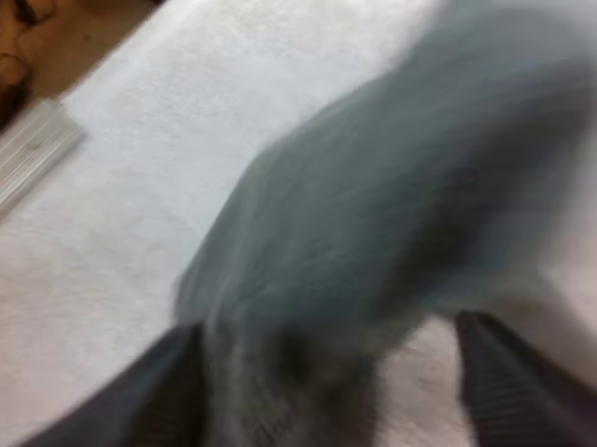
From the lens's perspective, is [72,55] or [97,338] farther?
[72,55]

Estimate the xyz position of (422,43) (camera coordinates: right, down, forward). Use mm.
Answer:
(104, -168, 507)

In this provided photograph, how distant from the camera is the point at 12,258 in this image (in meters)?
0.53

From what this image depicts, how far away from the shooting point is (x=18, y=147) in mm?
589

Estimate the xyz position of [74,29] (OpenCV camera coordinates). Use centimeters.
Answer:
(-75.7, -66.7, 187.7)

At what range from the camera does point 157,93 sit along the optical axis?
1.880ft

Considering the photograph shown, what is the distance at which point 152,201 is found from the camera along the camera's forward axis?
0.52 meters

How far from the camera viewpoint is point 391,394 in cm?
38.1

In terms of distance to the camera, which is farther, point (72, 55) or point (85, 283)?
point (72, 55)

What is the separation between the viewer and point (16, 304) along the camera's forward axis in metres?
0.51

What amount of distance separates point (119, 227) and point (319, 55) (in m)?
0.24

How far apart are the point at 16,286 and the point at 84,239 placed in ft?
0.24

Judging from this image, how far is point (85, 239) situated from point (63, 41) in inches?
62.98

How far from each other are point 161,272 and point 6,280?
159 mm

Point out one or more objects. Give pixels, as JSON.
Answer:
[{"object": "towel", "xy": [393, 205]}]

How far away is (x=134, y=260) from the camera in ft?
1.62

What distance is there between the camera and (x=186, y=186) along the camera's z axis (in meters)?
0.51
